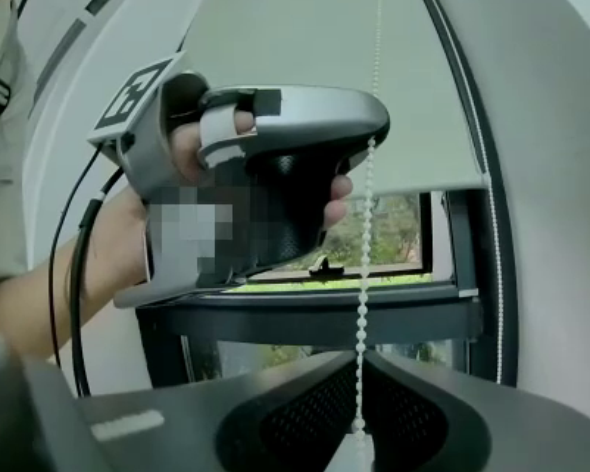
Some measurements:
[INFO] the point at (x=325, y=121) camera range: 10.8 cm.
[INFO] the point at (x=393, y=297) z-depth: 31.4 cm.
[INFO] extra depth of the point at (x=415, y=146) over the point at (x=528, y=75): 16.6 cm.
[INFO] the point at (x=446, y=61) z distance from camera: 28.1 cm.
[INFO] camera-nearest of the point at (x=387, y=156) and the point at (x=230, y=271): The point at (x=230, y=271).
